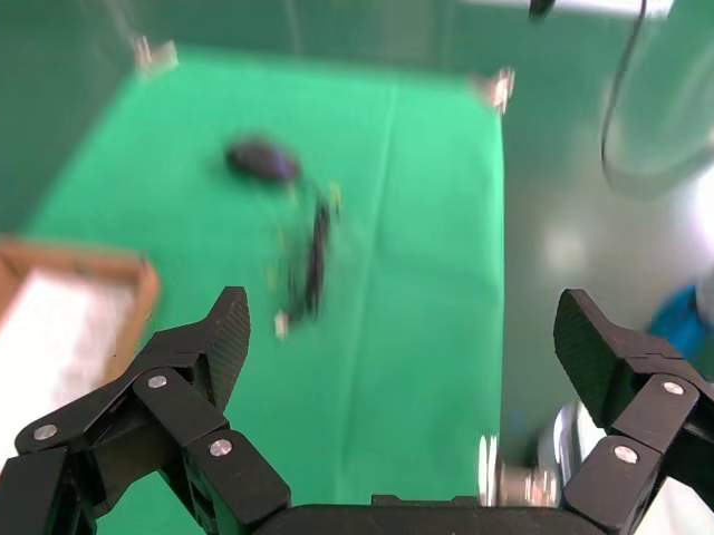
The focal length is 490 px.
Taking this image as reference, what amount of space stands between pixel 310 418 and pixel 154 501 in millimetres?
155

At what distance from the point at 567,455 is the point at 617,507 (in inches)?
16.89

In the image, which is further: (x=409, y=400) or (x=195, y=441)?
(x=409, y=400)

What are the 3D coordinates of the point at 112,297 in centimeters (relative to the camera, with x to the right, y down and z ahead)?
(-27.0, 3.3, 54.5)

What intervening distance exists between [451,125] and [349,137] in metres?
0.16

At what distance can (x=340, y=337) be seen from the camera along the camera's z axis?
530 millimetres

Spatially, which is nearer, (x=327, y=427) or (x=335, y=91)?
(x=327, y=427)

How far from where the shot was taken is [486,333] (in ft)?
1.75

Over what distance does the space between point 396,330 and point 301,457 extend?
0.17 m

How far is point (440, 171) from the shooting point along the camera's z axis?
0.68 metres

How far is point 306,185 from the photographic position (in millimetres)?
660

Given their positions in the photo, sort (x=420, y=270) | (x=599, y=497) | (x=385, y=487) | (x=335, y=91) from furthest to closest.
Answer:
(x=335, y=91) > (x=420, y=270) > (x=385, y=487) > (x=599, y=497)

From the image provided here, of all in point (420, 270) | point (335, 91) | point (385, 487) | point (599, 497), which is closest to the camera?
point (599, 497)

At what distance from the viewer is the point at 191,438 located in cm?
8.9

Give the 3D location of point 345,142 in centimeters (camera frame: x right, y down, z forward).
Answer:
(-1.7, -18.3, 71.3)

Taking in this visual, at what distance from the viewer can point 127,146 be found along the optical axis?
0.71 metres

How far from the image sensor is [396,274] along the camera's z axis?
57.8 cm

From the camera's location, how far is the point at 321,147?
2.309 feet

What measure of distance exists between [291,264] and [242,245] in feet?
0.22

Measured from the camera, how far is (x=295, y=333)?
533mm

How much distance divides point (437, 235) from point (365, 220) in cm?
9.5

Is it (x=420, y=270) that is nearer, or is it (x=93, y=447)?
(x=93, y=447)

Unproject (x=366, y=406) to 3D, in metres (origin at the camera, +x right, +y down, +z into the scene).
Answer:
(0.010, 0.140, 0.486)
